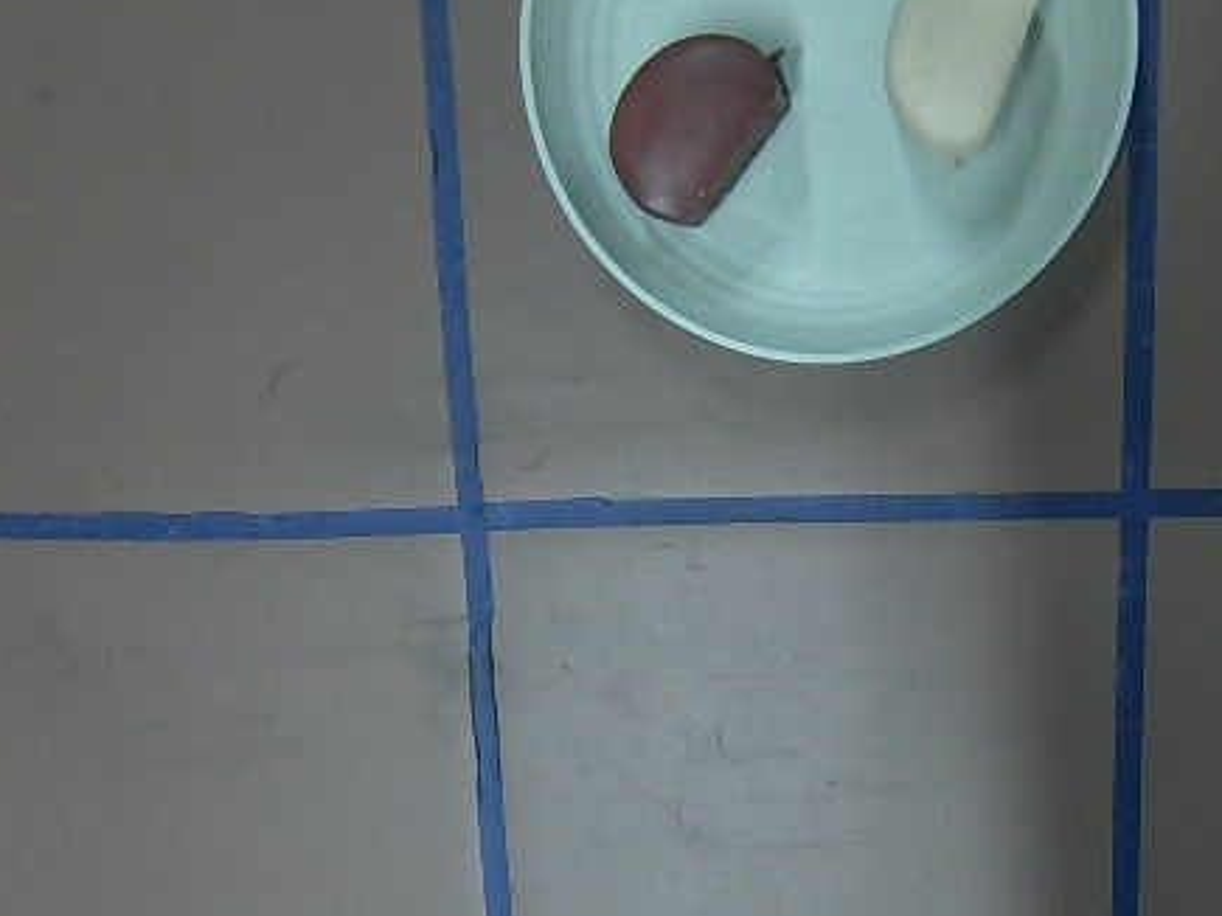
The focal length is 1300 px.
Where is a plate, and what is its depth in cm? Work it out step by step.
Pixel: (858, 248)
Edge pixels: (535, 144), (1119, 144)
Size in pixels = 1119 − 535 = 584 px
Physical size ≈ 19.1 cm
Distance from the camera = focal length × physical size ÷ size in pixels = 1300 × 19.1 ÷ 584 = 42.5 cm
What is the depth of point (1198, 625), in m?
0.468
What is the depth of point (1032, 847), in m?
0.488
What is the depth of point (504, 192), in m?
0.457
